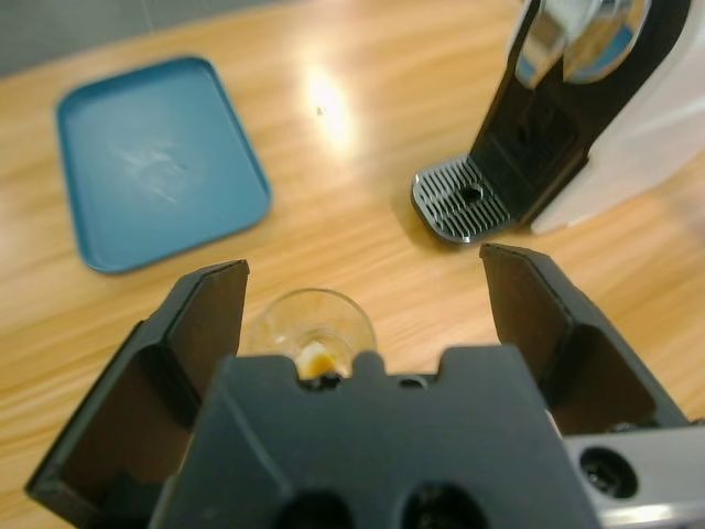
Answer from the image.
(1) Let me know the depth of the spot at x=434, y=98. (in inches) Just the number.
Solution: 14.5
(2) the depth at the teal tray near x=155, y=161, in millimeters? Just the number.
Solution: 319
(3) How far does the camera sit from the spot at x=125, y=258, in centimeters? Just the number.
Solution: 28.1
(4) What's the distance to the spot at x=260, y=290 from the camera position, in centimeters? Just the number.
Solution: 27.8
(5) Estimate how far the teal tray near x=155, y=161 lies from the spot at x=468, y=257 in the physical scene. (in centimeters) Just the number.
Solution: 31.5
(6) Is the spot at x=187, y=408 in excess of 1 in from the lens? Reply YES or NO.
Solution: YES.
